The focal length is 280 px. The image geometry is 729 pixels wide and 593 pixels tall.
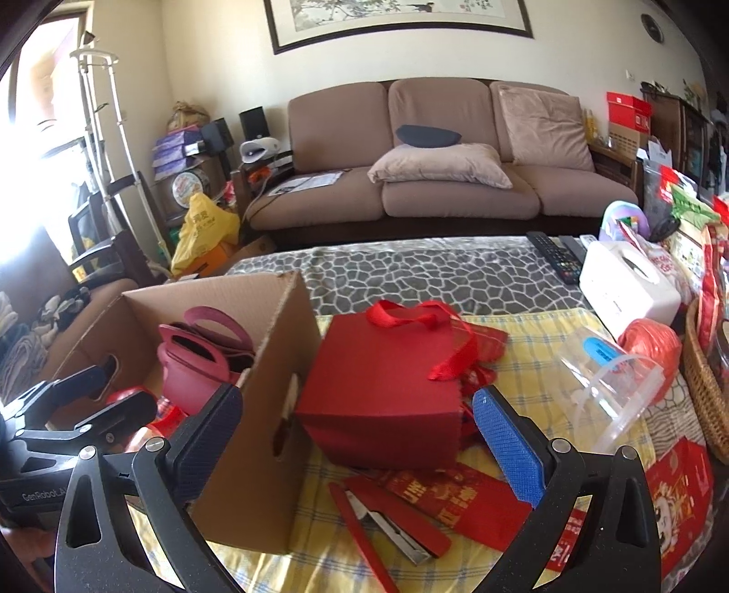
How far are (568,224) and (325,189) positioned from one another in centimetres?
105.3

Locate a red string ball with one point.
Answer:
(652, 347)

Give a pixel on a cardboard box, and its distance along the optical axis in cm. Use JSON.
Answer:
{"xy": [269, 365], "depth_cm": 20.1}

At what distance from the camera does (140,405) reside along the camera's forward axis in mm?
109

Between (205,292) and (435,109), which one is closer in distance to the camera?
(205,292)

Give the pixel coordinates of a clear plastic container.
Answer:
(606, 388)

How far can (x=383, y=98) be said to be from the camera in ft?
4.21

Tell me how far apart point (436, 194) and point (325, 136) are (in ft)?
2.87

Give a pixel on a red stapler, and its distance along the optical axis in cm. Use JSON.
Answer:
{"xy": [387, 525], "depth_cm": 18.3}

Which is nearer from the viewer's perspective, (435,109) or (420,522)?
(420,522)

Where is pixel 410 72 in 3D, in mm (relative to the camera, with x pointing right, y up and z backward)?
(319, 1393, -1255)

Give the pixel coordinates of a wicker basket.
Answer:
[702,383]

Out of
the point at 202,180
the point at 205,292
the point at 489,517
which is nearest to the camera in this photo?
the point at 489,517

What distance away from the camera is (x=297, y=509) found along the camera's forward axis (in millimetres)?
214

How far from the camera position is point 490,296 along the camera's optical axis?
1.395 ft

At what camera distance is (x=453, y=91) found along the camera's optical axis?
1.19 m

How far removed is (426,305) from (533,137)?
1.51m

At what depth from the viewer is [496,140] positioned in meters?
1.25

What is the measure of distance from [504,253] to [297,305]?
0.45 meters

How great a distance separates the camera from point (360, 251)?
0.61 m

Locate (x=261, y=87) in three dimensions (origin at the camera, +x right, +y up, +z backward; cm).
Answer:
(-64.8, 144.1, -138.6)

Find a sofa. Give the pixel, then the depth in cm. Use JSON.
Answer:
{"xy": [433, 183], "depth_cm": 94.5}

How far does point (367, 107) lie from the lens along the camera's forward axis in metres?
1.31
